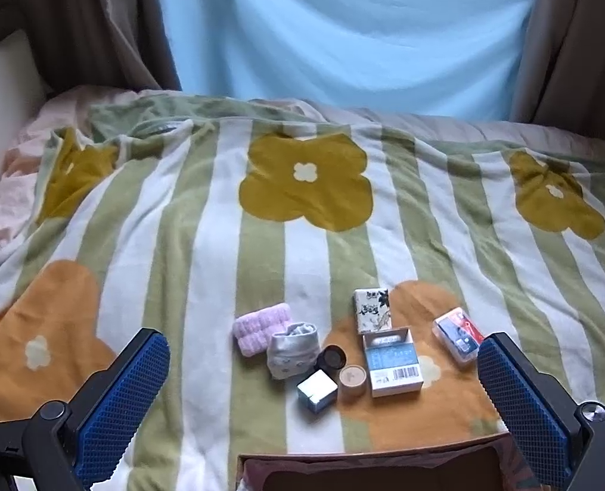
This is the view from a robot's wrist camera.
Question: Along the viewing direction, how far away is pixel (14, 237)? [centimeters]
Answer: roughly 56 centimeters

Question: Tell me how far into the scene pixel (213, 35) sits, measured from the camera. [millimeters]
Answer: roughly 852 millimeters

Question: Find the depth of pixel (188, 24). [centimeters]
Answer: roughly 83 centimeters

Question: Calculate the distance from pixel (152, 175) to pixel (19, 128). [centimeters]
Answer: roughly 50 centimeters

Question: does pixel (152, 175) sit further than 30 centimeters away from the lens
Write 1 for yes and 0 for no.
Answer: 1

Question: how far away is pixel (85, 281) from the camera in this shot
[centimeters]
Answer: roughly 53 centimeters

